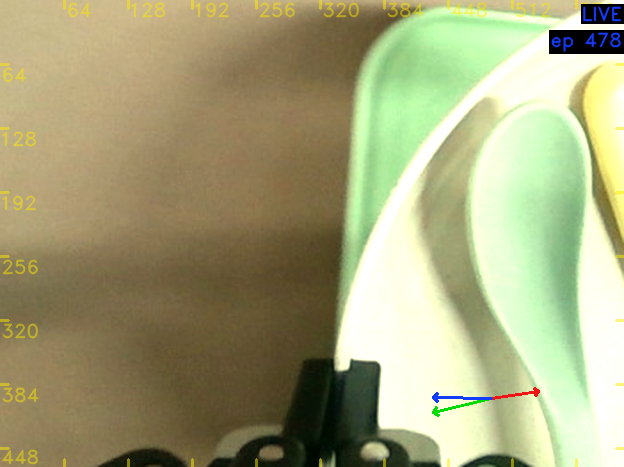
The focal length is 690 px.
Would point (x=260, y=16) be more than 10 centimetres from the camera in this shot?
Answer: Yep.
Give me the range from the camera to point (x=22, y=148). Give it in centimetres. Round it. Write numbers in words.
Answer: Twenty-four centimetres.
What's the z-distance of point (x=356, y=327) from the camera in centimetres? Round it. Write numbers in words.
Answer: Eighteen centimetres.
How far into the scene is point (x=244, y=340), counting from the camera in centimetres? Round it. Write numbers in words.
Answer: Twenty-eight centimetres.
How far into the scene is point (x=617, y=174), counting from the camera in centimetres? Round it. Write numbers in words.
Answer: Eighteen centimetres.
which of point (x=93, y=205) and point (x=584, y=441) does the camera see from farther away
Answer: Point (x=93, y=205).
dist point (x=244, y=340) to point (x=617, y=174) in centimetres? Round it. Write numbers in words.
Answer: Sixteen centimetres.
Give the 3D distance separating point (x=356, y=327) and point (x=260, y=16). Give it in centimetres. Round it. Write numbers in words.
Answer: Thirteen centimetres.
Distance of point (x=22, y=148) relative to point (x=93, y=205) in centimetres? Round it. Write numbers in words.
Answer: Three centimetres.
